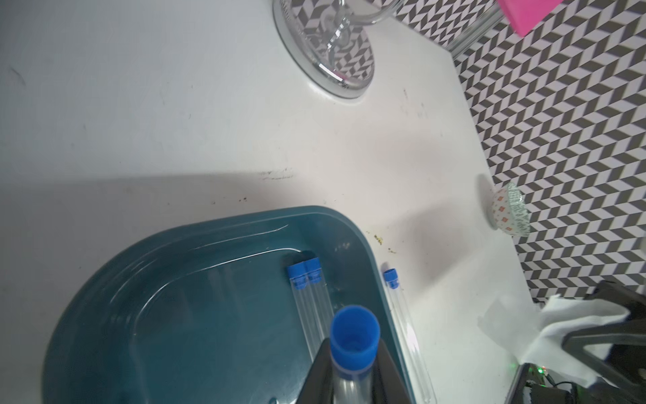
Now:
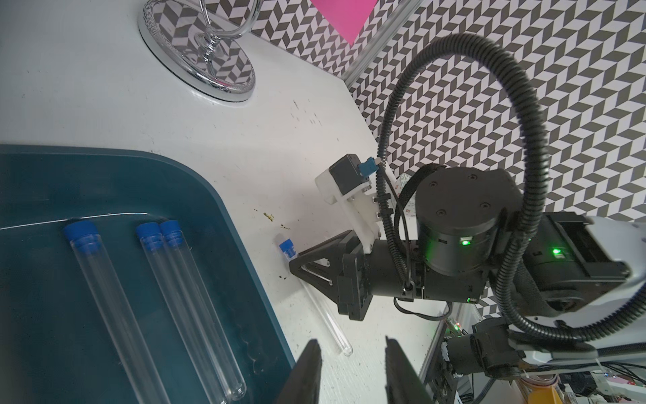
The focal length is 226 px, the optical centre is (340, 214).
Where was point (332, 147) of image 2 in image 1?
[435, 146]
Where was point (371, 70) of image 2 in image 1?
[488, 40]
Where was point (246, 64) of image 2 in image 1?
[366, 49]
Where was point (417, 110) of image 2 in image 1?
[542, 101]
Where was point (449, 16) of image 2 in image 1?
out of view
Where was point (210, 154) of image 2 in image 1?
[332, 168]
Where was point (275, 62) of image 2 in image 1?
[389, 39]
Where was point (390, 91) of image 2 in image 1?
[507, 70]
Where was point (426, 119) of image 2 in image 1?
[552, 114]
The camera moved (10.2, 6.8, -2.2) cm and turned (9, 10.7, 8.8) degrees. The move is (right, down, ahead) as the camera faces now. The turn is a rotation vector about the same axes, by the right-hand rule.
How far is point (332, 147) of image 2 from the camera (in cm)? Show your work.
In image 1: (435, 146)
Lens distortion: small
With the camera's turn undone = (435, 146) rotated by (-9, -10.7, -8.8) degrees = (378, 176)
Disparity in x = 378 - 332 = 46 px
Pixels from centre = 378 - 340 = 38 px
Depth = (focal length · move right - pixels from centre · move ahead) / disparity = (226 · 10.2 - 38 · (-2.2)) / 46 = (2305.2 - (-83.6)) / 46 = 2388.8 / 46 = 51.9 cm
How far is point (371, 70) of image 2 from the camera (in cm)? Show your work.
In image 1: (488, 40)
Lens distortion: small, but non-square pixels can throw off triangulation
Estimated depth ≈ 73.7 cm
